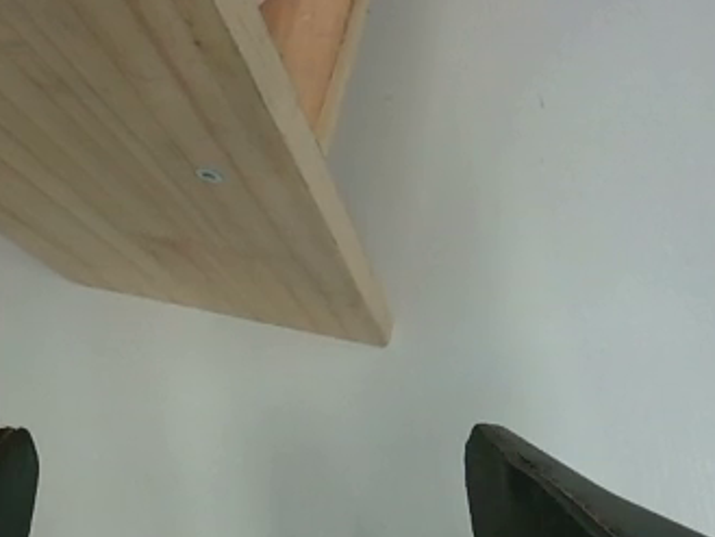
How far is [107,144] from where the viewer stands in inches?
10.82

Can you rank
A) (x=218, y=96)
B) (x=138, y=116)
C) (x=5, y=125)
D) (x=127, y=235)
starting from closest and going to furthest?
(x=218, y=96), (x=138, y=116), (x=5, y=125), (x=127, y=235)

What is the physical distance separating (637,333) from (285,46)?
0.846ft

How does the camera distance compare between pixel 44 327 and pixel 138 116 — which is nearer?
pixel 138 116

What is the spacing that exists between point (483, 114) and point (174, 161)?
265mm

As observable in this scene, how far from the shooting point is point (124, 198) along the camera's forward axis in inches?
12.78

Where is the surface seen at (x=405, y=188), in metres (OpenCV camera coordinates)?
(0.026, -0.045, 0.495)

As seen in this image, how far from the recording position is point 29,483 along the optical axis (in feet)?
0.446

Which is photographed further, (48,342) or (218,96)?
(48,342)

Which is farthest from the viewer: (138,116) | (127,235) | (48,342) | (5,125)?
(48,342)

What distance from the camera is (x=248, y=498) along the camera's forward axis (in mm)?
451

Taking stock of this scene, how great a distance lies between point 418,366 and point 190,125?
9.80 inches

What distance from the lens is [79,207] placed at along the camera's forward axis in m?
0.353

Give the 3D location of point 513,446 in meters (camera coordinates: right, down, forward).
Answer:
(0.023, 0.027, 0.130)

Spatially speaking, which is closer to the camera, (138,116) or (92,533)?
(138,116)

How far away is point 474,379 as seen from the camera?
455mm

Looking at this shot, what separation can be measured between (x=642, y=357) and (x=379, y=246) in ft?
0.487

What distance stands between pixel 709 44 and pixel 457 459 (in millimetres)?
263

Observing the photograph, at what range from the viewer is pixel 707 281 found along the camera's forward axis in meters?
0.455

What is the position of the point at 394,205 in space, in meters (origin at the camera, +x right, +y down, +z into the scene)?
(0.020, -0.035, 0.493)

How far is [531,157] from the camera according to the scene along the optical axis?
490 millimetres

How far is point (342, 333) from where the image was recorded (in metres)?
0.459

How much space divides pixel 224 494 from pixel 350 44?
0.871 feet
